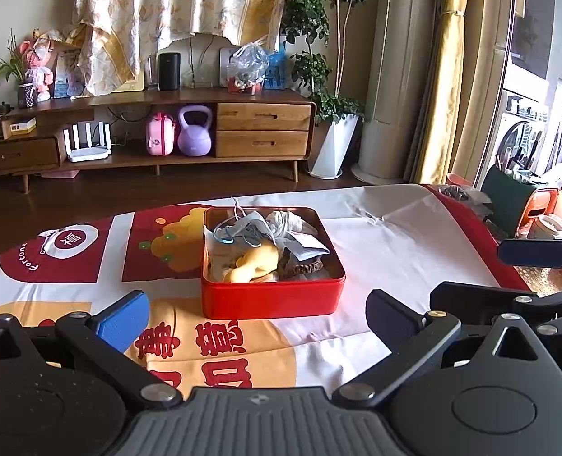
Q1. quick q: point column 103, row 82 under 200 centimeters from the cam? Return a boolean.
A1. True

